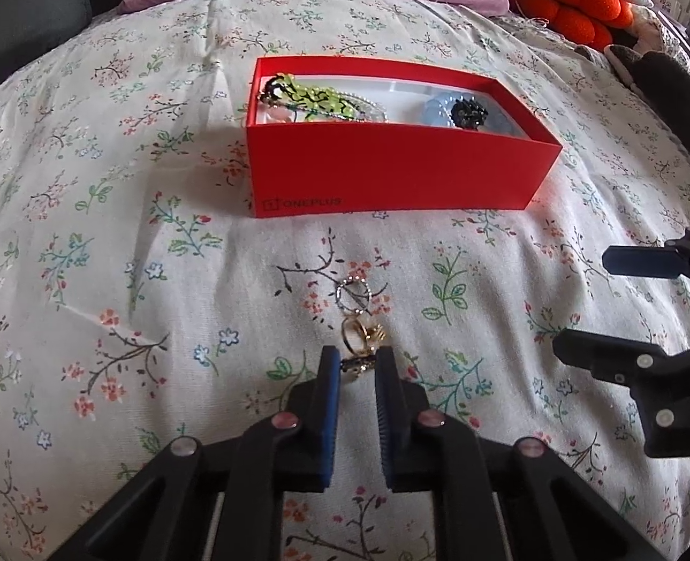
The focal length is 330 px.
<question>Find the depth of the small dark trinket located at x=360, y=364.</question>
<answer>~5.3 in.</answer>
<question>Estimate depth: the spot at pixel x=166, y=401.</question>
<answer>~4.4 in.</answer>
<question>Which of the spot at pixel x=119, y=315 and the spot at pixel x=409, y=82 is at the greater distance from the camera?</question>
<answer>The spot at pixel x=409, y=82.</answer>
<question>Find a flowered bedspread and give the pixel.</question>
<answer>x=102, y=237</answer>
